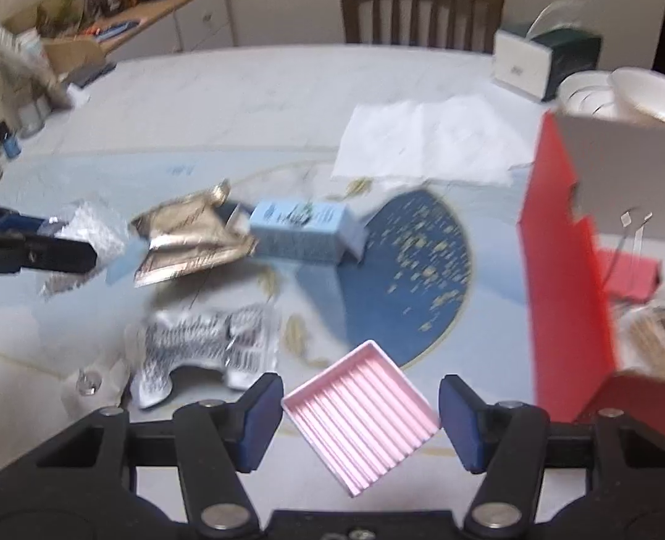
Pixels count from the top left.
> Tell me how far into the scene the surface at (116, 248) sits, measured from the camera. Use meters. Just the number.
0.232
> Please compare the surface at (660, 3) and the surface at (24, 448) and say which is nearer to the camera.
surface at (24, 448)
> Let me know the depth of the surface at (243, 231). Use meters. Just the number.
0.347
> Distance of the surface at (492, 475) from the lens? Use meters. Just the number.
0.066
